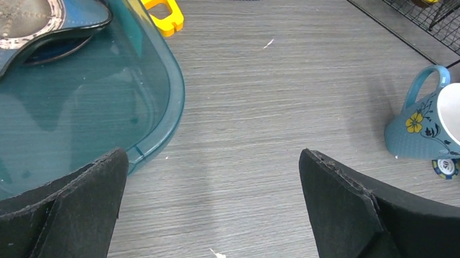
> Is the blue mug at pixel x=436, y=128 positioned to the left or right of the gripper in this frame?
right
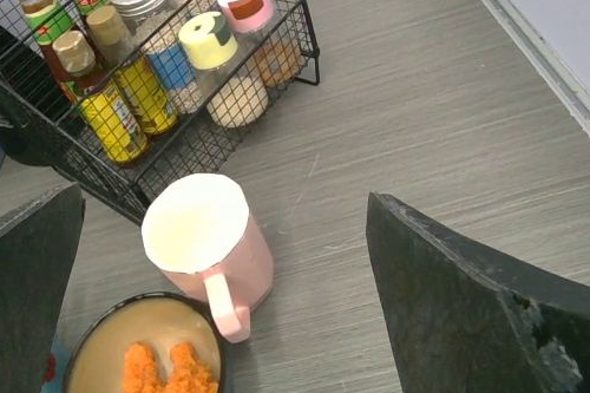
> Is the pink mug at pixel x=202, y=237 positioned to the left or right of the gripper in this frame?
left
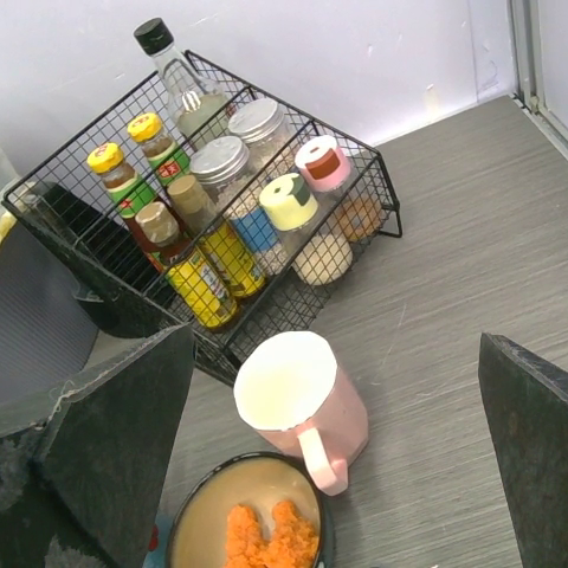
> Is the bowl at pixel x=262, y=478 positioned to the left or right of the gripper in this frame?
left
